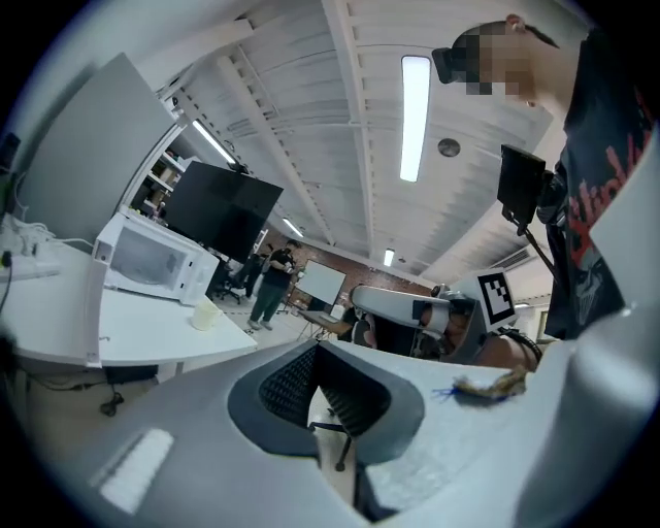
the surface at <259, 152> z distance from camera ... 101 inches
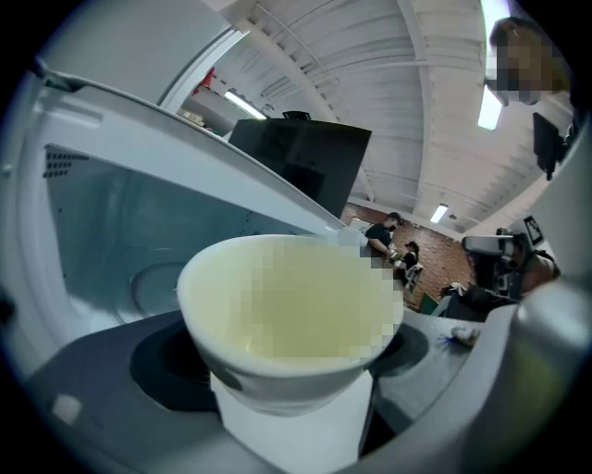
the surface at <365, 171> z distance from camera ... 129 inches
